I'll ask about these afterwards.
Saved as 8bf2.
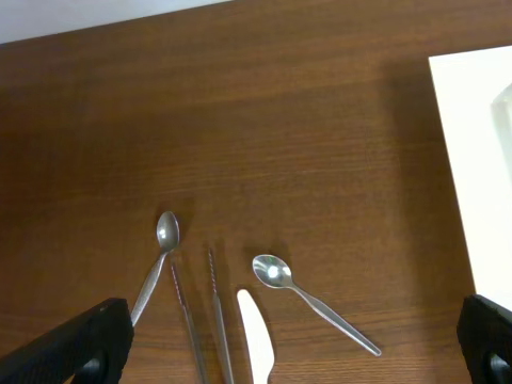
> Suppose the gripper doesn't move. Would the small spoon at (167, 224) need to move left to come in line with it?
No
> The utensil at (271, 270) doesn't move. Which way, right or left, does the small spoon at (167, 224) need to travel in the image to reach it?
right
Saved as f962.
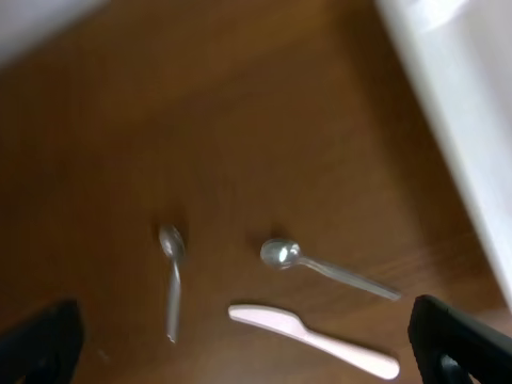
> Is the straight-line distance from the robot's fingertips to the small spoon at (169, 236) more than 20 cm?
Yes
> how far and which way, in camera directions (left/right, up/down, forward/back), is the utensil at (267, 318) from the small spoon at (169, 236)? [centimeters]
right: 10.5, down: 8.4, back: 1.6
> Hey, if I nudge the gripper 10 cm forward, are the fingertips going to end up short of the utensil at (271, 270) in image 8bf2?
Yes
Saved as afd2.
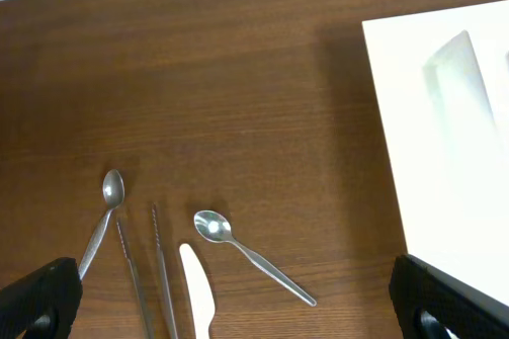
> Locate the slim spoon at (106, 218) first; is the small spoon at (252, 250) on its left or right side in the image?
right
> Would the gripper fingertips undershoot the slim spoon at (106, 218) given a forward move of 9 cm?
Yes
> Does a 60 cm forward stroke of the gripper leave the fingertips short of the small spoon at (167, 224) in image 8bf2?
No
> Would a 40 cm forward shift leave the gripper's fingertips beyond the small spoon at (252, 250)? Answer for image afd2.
Yes
